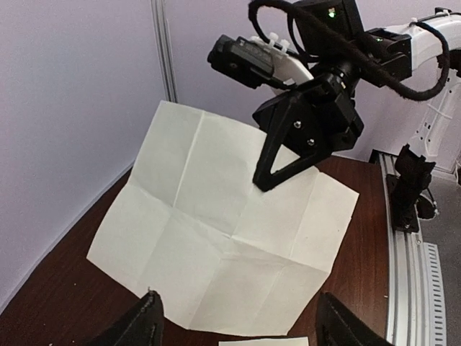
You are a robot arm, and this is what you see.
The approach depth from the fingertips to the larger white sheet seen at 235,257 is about 8.8 centimetres.
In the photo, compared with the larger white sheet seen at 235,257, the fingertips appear lower.
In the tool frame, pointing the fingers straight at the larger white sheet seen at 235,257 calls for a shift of 0.3 centimetres left and 5.2 centimetres down.
